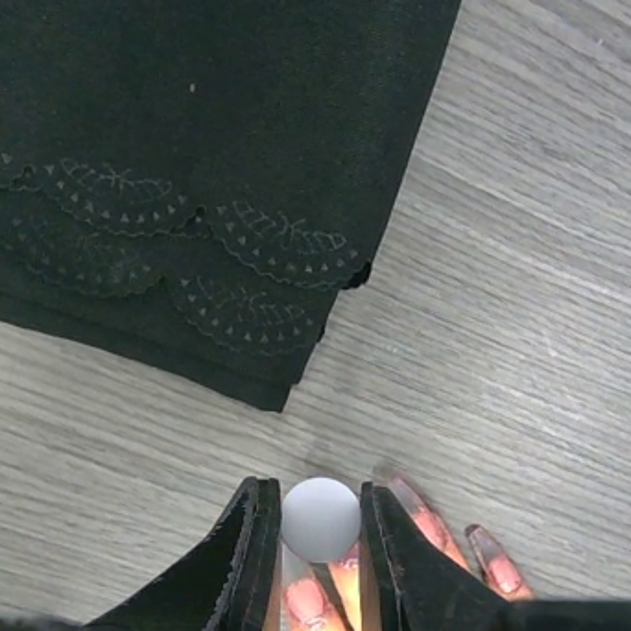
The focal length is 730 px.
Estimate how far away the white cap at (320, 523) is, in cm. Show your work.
True size ≈ 1.7 cm
Endpoints: (320, 478), (320, 561)
Size in the image = 561 - 478 = 83 px
Depth = focal length · true size / size in the image = 730 · 1.7 / 83 = 15.0 cm
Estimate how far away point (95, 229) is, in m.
0.156
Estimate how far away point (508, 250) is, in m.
0.178
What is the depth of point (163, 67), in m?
0.147
